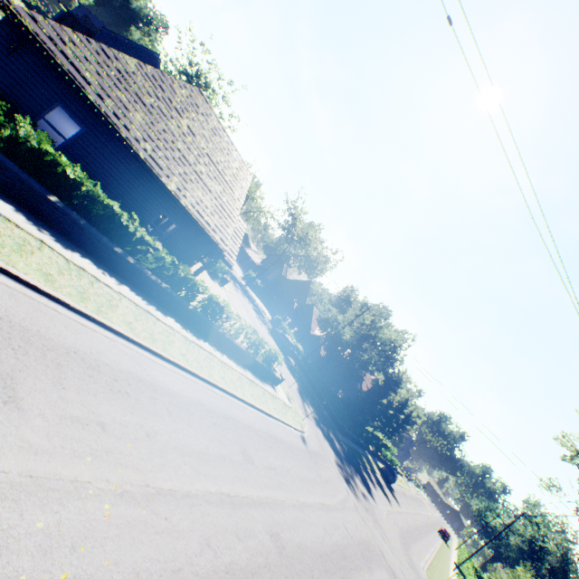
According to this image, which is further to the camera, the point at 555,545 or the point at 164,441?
the point at 555,545

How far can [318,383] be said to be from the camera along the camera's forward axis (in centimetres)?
3734

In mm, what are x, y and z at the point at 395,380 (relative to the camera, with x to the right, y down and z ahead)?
(12748, 10904, 34719)

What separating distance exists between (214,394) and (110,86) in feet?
40.8

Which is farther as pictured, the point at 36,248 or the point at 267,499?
the point at 267,499

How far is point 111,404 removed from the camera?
6641 mm

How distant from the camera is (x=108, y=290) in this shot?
9617 millimetres

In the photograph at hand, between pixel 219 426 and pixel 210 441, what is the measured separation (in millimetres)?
1134

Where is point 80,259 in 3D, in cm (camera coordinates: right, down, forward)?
(-682, -99, 943)

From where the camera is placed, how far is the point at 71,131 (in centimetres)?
1917

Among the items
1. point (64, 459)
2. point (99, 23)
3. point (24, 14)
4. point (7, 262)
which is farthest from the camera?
point (99, 23)

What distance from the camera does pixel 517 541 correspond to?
231 ft

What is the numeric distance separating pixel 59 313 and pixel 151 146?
8.39 meters

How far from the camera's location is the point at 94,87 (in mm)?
10273

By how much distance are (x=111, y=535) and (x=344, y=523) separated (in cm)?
1371

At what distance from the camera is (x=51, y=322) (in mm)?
6730

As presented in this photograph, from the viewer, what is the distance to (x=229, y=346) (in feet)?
53.5

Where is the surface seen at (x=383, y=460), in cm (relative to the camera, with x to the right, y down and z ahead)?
(1624, 2974, 5022)

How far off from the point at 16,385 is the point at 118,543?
3.20 metres

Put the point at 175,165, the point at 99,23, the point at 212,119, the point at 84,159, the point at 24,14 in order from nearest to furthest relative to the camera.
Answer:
the point at 24,14
the point at 84,159
the point at 175,165
the point at 212,119
the point at 99,23

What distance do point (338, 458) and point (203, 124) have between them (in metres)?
25.3

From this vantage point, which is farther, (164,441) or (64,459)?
(164,441)

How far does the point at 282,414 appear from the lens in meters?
17.5
